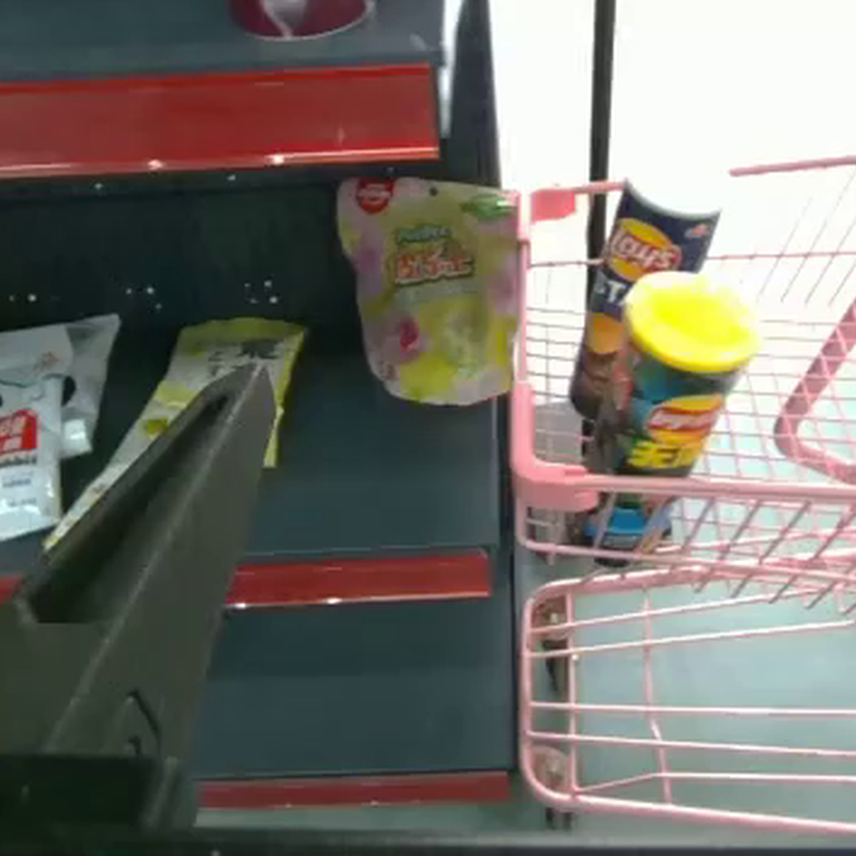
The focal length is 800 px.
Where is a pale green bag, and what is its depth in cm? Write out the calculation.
Location: (432, 289)
Opposite edges: (426, 180), (426, 403)
Span in pixels = 403 - 180 = 223 px
Physical span ≈ 20.2 cm
Depth = focal length · physical span / span in pixels = 800 · 20.2 / 223 = 72.5 cm
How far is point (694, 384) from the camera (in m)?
0.398
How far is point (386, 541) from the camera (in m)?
0.673
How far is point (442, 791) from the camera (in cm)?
95.0
